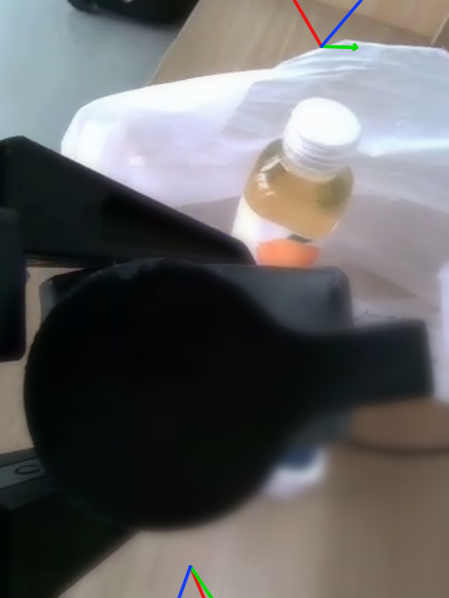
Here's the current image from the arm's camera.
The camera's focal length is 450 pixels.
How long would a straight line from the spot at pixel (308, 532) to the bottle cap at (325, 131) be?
25.2cm

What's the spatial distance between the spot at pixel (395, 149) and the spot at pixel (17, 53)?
159.6cm

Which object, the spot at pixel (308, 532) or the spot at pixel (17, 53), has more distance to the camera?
the spot at pixel (17, 53)

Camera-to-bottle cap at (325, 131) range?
22.4cm

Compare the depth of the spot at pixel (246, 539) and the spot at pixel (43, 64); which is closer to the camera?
the spot at pixel (246, 539)

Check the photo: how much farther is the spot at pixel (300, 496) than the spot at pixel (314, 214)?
5.8cm

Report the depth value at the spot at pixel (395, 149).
27.6cm

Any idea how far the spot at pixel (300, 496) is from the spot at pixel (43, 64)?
160.6cm

